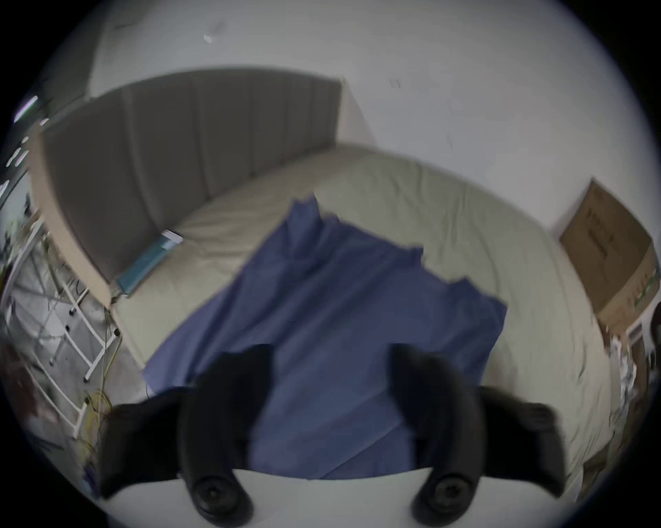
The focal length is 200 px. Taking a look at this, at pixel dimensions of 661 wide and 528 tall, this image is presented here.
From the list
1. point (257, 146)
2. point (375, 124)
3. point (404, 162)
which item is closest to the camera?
point (257, 146)

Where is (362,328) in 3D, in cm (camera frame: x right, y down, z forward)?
(3.6, 7.3, 21.6)

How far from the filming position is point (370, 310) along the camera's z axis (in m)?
0.232

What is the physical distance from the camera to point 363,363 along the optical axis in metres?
0.196

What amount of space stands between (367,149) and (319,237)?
1.821ft

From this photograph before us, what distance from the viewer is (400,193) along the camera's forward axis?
0.437 m

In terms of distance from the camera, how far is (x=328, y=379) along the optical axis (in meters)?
0.175

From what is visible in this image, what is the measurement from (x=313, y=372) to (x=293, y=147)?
2.244ft

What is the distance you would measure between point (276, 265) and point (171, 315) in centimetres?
16.2

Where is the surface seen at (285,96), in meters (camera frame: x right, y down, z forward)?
(-0.135, -0.510, 0.436)

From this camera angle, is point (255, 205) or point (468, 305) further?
point (255, 205)

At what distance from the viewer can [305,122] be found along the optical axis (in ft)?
1.924

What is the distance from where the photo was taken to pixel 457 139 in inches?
26.74

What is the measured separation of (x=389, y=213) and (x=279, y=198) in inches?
8.88

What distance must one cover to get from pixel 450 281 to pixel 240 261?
0.324 meters

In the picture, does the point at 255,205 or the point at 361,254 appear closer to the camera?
the point at 361,254

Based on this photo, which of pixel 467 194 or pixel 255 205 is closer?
pixel 255 205

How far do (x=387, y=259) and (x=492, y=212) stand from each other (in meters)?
0.486

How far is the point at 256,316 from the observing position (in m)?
0.211

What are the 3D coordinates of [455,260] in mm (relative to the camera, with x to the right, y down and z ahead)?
(224, -9, 306)

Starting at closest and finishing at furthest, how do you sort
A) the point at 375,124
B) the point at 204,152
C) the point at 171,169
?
the point at 171,169 → the point at 204,152 → the point at 375,124

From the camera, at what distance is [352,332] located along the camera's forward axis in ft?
0.696

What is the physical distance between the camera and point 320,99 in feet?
1.927
